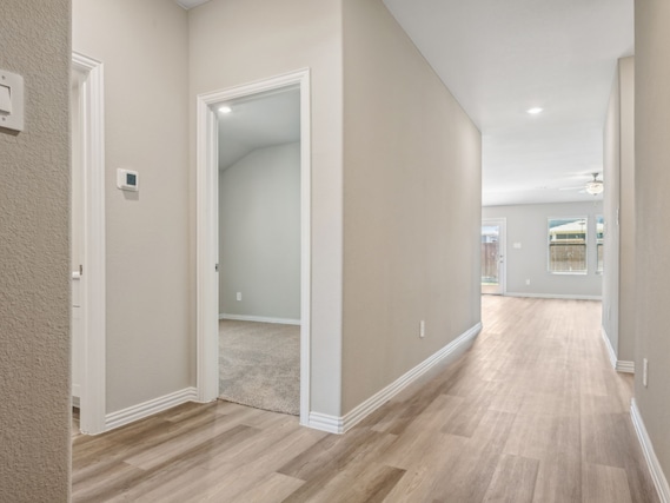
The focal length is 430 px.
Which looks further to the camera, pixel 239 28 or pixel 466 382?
pixel 466 382

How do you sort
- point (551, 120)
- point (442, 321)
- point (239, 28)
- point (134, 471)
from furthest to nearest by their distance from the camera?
1. point (551, 120)
2. point (442, 321)
3. point (239, 28)
4. point (134, 471)

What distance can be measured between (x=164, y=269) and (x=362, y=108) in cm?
157

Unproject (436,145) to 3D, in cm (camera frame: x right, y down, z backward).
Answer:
(93, -98, -401)

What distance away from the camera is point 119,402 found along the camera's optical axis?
95.7 inches

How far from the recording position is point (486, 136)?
5.92 meters

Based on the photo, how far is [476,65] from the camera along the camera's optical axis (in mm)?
3792

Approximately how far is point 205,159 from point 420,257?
185 cm

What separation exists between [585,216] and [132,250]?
11224mm

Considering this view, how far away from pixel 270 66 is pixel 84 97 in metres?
1.05

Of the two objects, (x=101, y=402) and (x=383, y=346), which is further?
(x=383, y=346)

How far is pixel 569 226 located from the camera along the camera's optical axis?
1105cm

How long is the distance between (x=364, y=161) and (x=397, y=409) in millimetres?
1561

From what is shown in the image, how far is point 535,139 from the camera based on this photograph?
599 cm

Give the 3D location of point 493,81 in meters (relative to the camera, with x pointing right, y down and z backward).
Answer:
(1.50, -1.60, -4.12)

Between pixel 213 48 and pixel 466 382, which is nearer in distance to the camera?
pixel 213 48

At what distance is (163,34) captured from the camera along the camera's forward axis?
2.73 m

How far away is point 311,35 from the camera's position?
8.08ft

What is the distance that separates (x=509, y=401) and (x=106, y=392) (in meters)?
2.50

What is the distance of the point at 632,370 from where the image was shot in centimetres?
363

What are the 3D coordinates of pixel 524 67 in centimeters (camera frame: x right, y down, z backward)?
(165, -160, -380)

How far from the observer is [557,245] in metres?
11.1

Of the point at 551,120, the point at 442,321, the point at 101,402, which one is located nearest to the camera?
the point at 101,402
